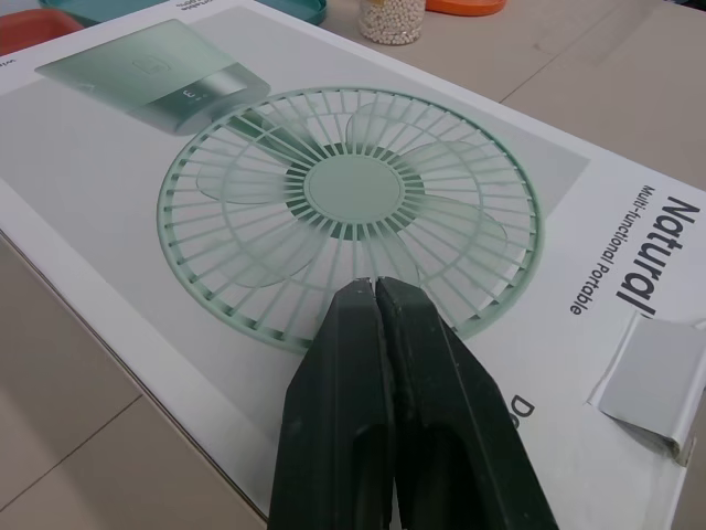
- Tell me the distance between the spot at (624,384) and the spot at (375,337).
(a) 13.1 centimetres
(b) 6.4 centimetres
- (b) 6.4 centimetres
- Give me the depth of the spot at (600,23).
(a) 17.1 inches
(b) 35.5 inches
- (a) 17.1 inches
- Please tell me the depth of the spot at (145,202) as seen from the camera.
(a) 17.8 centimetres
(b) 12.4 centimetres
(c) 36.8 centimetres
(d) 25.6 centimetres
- (b) 12.4 centimetres
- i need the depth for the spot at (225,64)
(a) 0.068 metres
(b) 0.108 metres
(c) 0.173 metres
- (c) 0.173 metres
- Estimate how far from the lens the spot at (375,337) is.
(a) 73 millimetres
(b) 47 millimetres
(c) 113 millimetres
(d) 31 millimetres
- (a) 73 millimetres
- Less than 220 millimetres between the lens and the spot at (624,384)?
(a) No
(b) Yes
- (b) Yes
